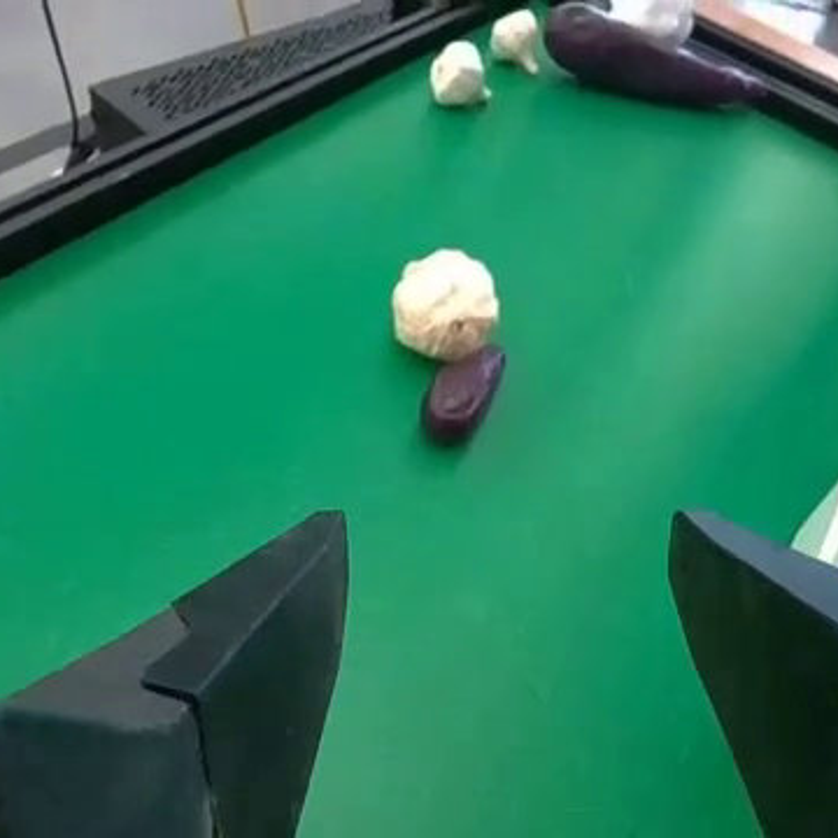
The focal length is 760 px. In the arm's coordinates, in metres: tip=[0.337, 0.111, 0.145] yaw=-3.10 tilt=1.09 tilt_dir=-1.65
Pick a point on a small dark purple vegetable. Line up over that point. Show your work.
Small dark purple vegetable: pixel (464, 387)
Going straight down, the gripper lands at: (365, 826)
Gap right in the picture ≈ 0.024 m
Gap up in the picture ≈ 0.155 m
Picture right, in the arm's axes = (cos(yaw), sin(yaw)) = (cos(-3.10), sin(-3.10)) = (-0.999, -0.042)
Picture up, in the arm's axes = (-sin(yaw), cos(yaw)) = (0.042, -0.999)
Move = gap right * picture right + gap up * picture up = 0.024 * (-0.999, -0.042) + 0.155 * (0.042, -0.999) = (-0.017, -0.156) m
Goal = tip + move = (0.337, 0.111) + (-0.017, -0.156) = (0.320, -0.045) m
Length of the move = sqrt((-0.017)^2 + (-0.156)^2) = 0.157 m
Lined up before the move (within 0.02 m)? 0.157 >= 0.02, so no
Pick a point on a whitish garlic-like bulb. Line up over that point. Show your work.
Whitish garlic-like bulb: pixel (448, 306)
Going straight down, the gripper lands at: (365, 826)
Gap right in the picture ≈ 0.015 m
Gap up in the picture ≈ 0.186 m
Picture right, in the arm's axes = (cos(yaw), sin(yaw)) = (cos(-3.10), sin(-3.10)) = (-0.999, -0.042)
Picture up, in the arm's axes = (-sin(yaw), cos(yaw)) = (0.042, -0.999)
Move = gap right * picture right + gap up * picture up = 0.015 * (-0.999, -0.042) + 0.186 * (0.042, -0.999) = (-0.007, -0.186) m
Goal = tip + move = (0.337, 0.111) + (-0.007, -0.186) = (0.330, -0.075) m
Length of the move = sqrt((-0.007)^2 + (-0.186)^2) = 0.186 m
Lined up before the move (within 0.02 m)? 0.186 >= 0.02, so no
